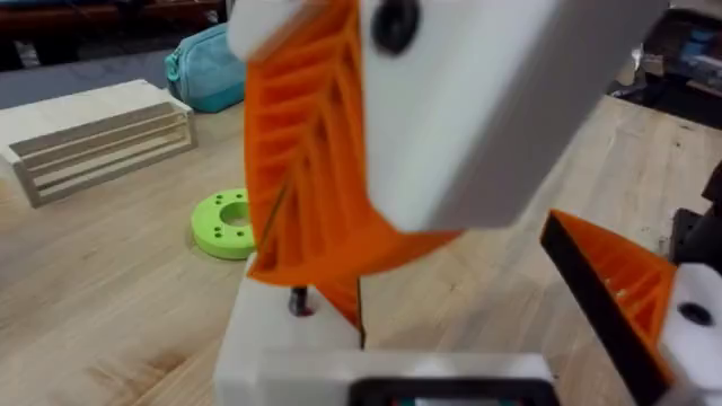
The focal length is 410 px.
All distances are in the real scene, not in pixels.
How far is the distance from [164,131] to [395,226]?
47.8cm

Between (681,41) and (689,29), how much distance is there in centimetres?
3.9

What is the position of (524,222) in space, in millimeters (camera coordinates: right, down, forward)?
(191, 18, 473)

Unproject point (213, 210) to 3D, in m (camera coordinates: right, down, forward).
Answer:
(-0.139, 0.003, 0.397)

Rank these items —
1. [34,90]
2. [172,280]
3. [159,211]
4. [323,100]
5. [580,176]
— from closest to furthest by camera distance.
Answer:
[323,100] → [172,280] → [159,211] → [580,176] → [34,90]

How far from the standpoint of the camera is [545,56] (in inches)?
2.46

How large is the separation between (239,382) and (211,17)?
168.7 cm

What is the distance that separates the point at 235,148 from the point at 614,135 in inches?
24.18

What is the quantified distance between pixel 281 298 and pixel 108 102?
0.453m

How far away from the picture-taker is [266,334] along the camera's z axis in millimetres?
97

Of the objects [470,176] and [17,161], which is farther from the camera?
[17,161]

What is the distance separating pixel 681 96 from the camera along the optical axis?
1.480 m

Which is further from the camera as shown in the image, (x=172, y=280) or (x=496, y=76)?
(x=172, y=280)

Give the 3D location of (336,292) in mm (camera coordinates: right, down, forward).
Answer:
(-8, 34, 165)

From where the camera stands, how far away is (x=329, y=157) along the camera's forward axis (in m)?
0.106

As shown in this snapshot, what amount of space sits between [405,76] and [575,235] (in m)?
0.097

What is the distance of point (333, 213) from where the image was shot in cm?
10.2

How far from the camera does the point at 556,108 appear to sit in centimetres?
7.0

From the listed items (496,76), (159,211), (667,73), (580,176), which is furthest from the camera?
(667,73)

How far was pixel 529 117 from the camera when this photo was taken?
69 millimetres

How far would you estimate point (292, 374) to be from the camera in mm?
91

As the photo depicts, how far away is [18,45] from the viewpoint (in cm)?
118.2
